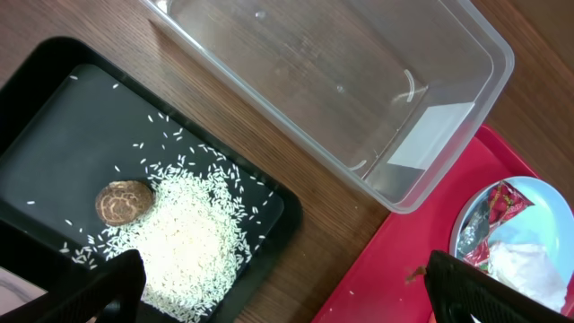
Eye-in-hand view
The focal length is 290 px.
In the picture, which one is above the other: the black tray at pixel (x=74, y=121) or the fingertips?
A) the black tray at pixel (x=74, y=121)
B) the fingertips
A) the black tray at pixel (x=74, y=121)
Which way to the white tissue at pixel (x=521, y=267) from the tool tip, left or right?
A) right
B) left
A) right
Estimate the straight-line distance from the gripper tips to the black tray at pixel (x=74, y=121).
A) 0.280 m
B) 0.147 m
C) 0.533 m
A) 0.280 m
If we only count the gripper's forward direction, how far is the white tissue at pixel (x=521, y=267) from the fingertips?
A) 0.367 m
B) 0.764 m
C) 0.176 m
C) 0.176 m
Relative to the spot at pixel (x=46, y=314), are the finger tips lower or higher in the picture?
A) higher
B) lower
A) higher
